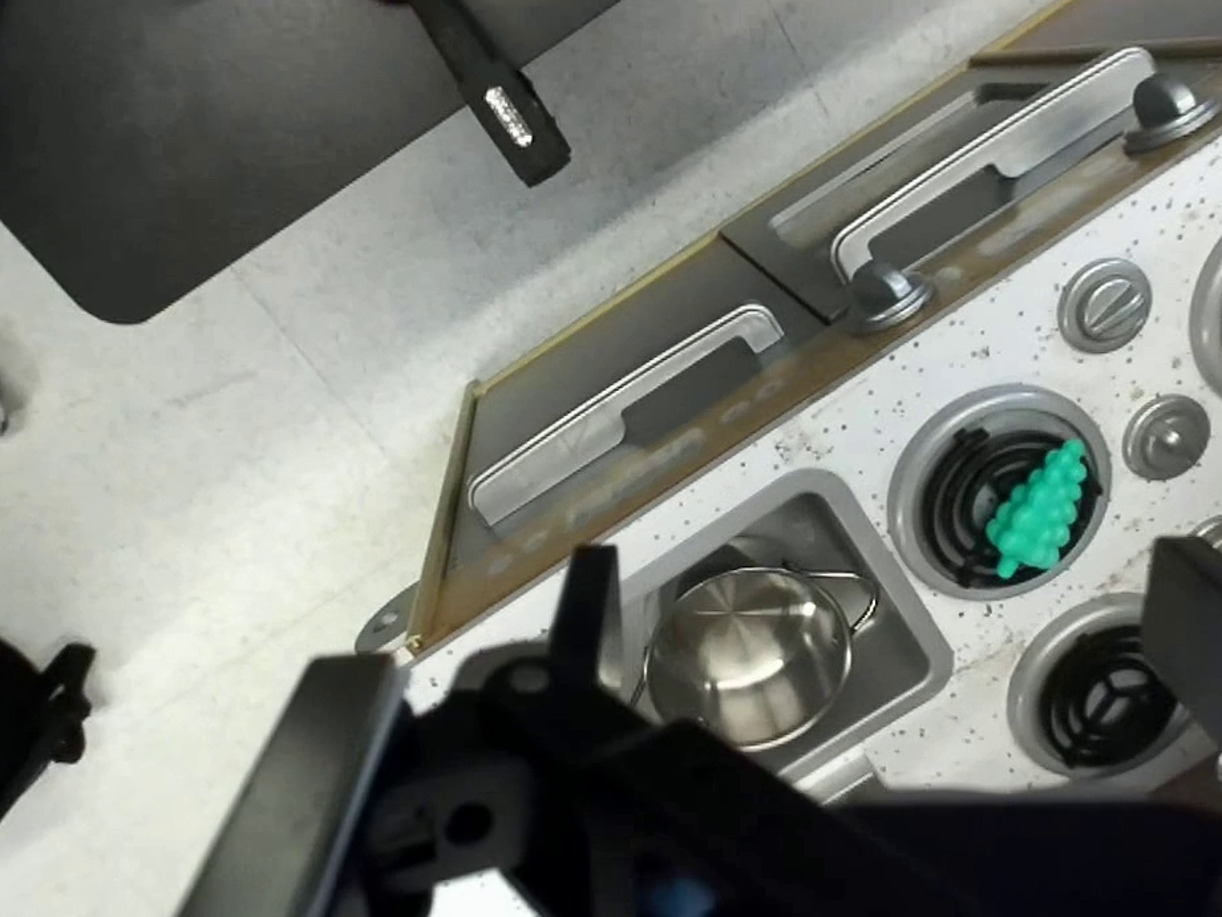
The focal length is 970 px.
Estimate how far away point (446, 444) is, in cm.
109.9
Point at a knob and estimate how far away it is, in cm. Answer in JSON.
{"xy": [1105, 306], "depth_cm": 54.1}
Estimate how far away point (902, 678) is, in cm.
62.7
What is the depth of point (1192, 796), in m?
0.66
